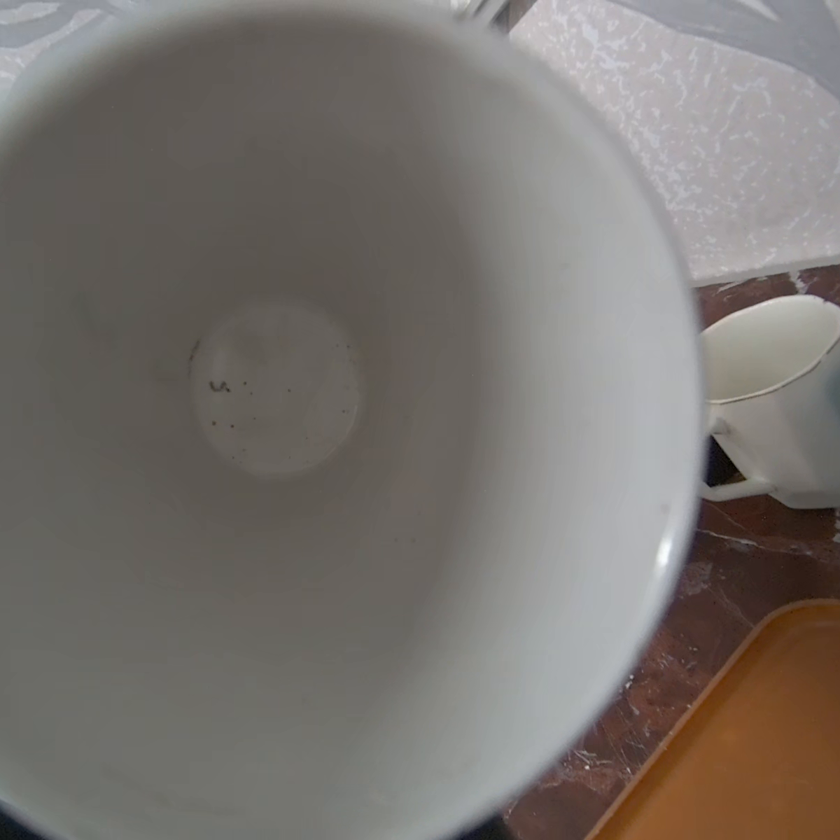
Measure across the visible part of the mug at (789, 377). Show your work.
Real span ≈ 12.4 cm
Edge pixels: (789, 506), (790, 296)
Span in pixels = √((790 - 789)² + (506 - 296)²) = 210 px
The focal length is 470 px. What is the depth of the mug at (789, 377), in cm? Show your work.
Distance from the camera = focal length · real span / span in pixels = 470 · 12.4 / 210 = 27.8 cm
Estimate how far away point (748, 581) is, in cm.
30.9
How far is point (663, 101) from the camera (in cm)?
49.1
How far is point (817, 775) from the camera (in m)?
0.226
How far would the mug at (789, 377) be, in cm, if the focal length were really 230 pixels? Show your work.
Distance from the camera = focal length · real span / span in pixels = 230 · 12.4 / 210 = 13.6 cm
